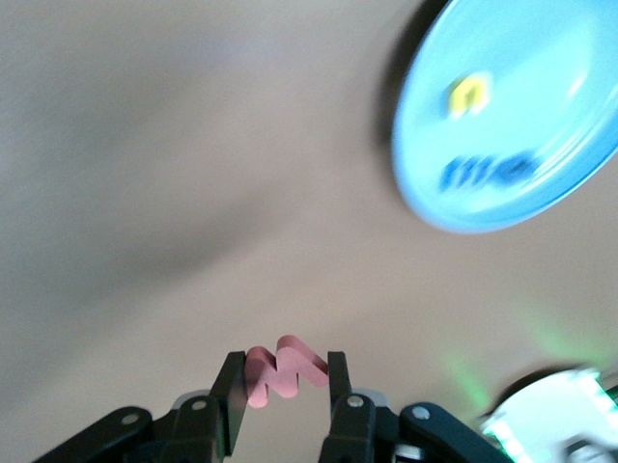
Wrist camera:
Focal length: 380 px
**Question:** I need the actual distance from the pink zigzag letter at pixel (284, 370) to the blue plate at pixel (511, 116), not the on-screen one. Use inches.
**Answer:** About 9.4 inches.

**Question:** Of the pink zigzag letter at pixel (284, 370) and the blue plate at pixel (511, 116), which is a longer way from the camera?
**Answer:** The blue plate.

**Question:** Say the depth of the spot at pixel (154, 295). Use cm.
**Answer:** About 28.5 centimetres.

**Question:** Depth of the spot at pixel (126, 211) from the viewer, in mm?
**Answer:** About 238 millimetres.

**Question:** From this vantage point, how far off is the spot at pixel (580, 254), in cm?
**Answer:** About 39.8 centimetres.

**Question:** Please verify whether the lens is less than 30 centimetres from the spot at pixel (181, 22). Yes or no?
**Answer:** Yes.

